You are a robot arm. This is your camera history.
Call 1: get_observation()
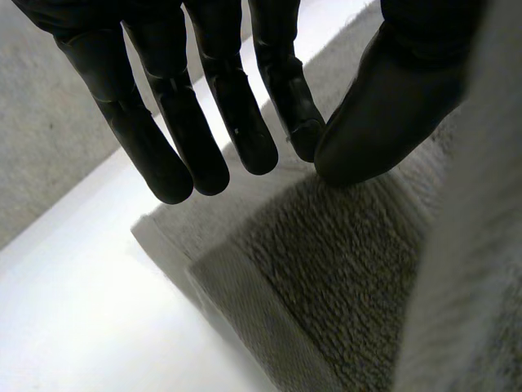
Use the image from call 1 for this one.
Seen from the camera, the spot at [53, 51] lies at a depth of 52.7 centimetres.
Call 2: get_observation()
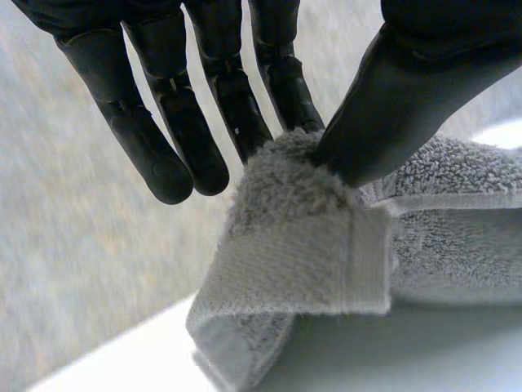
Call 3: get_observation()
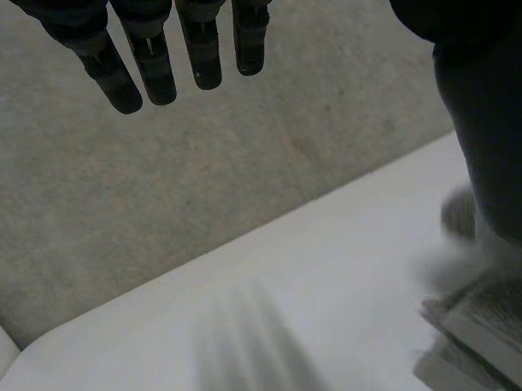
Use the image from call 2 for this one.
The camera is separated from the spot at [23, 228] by 48.1 centimetres.
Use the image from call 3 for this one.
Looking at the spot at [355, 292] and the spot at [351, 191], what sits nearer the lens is the spot at [355, 292].
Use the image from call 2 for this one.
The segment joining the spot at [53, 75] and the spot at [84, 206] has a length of 20.6 centimetres.
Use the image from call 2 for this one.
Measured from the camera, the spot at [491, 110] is 83.7 centimetres away.
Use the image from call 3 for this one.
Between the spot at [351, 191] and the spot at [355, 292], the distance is 30.1 centimetres.
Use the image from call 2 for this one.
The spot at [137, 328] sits 53.3 centimetres from the camera.
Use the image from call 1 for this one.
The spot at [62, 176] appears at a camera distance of 57.3 centimetres.
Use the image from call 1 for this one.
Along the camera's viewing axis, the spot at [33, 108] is 52.8 centimetres out.
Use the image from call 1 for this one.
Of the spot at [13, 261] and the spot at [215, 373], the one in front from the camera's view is the spot at [215, 373].
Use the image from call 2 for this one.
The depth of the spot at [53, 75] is 48.8 centimetres.
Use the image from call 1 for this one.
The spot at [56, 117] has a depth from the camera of 54.9 centimetres.
